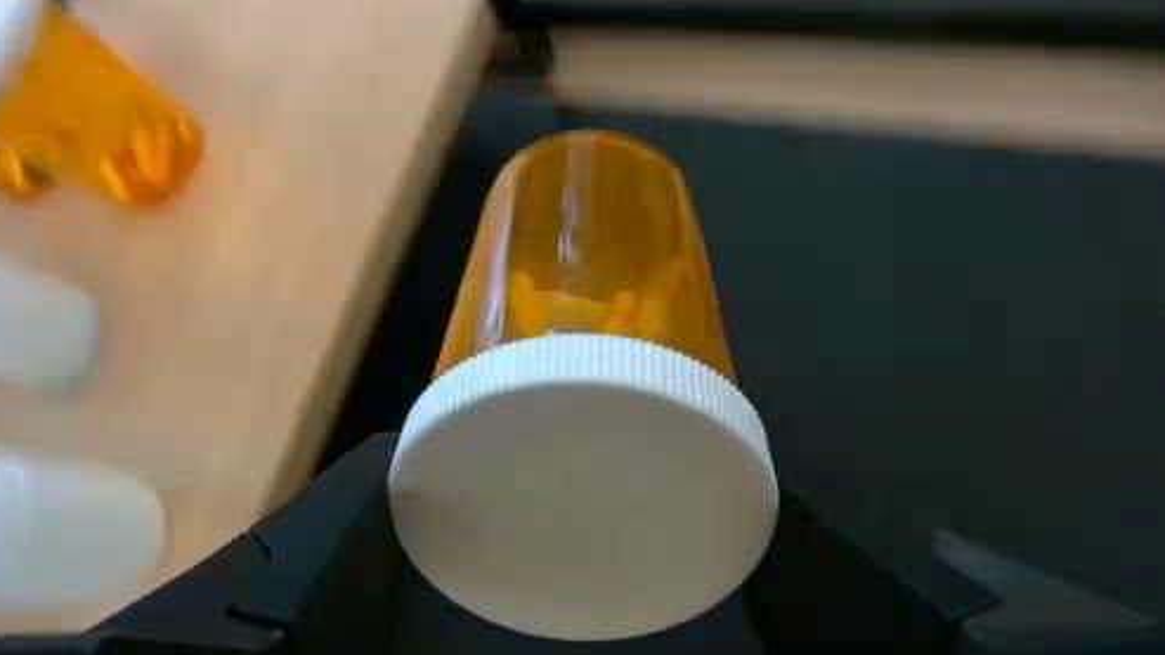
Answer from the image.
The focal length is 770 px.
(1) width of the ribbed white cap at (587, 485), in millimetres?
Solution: About 42 mm
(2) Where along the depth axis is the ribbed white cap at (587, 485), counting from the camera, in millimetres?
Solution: About 82 mm
